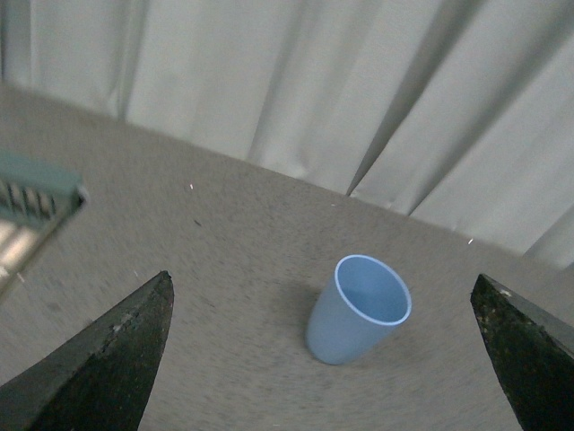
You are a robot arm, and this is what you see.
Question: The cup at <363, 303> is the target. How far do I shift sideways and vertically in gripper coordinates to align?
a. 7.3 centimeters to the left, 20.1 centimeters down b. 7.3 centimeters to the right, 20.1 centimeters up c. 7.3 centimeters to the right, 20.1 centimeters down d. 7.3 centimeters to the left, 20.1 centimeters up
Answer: c

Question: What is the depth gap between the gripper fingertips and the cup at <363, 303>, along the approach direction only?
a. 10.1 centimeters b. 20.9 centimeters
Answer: b

